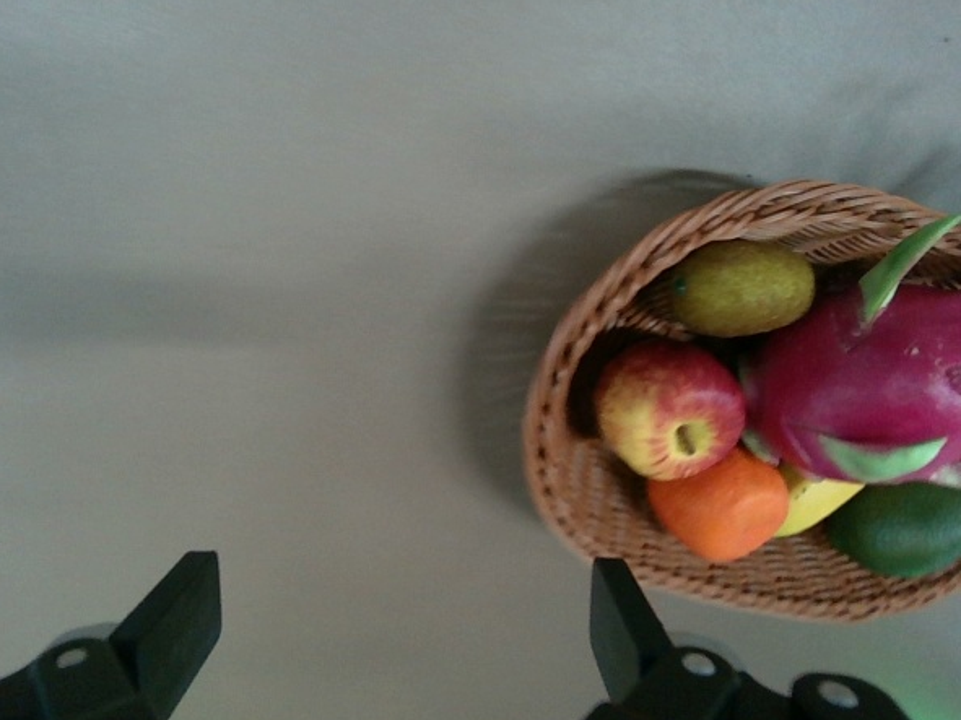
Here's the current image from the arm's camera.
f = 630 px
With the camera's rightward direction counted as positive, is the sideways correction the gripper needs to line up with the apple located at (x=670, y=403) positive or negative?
positive
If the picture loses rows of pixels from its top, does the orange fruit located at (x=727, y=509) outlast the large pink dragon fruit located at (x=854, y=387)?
yes
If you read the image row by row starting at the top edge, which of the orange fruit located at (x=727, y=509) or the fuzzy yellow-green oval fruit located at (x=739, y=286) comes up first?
the fuzzy yellow-green oval fruit
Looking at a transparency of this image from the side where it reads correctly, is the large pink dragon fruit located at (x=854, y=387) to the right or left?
right
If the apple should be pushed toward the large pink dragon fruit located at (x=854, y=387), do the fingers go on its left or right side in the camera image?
left
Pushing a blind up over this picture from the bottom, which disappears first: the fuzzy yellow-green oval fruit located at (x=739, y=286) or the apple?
the apple
